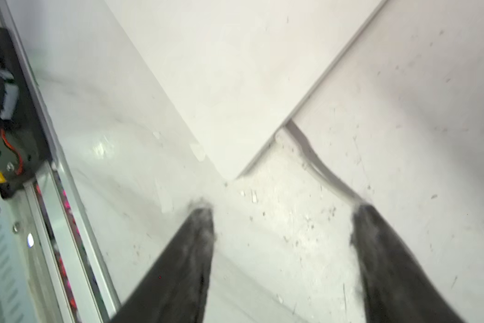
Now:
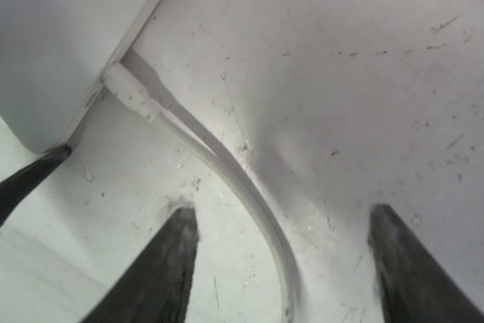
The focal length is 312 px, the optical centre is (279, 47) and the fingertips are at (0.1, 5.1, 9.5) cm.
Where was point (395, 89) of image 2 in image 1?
[476, 154]
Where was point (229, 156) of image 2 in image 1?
[355, 193]
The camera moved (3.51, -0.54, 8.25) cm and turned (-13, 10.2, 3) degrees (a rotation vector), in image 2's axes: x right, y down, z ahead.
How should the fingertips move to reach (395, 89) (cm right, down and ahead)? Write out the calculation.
Match in image 1: (476, 154)
Lens distortion: small, but non-square pixels can throw off triangulation
Depth ≈ 11.0 cm
Right of the camera = (x - centre x) · depth / focal length = (395 - 279) · 11.0 / 312 = 4.1 cm
Down from the camera = (y - centre y) · depth / focal length = (89 - 47) · 11.0 / 312 = 1.5 cm
From the fingertips = (right, down, depth) - fingertips = (4.1, 1.5, 11.0) - (0.1, 5.1, 9.5) = (4.0, -3.6, 1.5) cm
Between the fingers? no
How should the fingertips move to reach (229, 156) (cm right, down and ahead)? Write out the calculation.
Match in image 1: (355, 193)
Lens distortion: small
With the camera's turn undone = (355, 193) rotated by (13, -10.2, -3) degrees = (300, 109)
Parallax in x = 300 - 229 = 71 px
Pixels from centre = 300 - 279 = 21 px
Depth = (focal length · move right - pixels from centre · move ahead) / parallax = (312 · 3.51 - 21 · 8.25) / 71 = (1095.12 - 173.25) / 71 = 921.87 / 71 = 13.0 cm
Right of the camera ≈ -2.1 cm
Down from the camera ≈ 4.3 cm
From the fingertips = (right, down, depth) - fingertips = (-2.1, 4.3, 13.0) - (0.1, 5.1, 9.5) = (-2.2, -0.8, 3.5) cm
Between the fingers? no
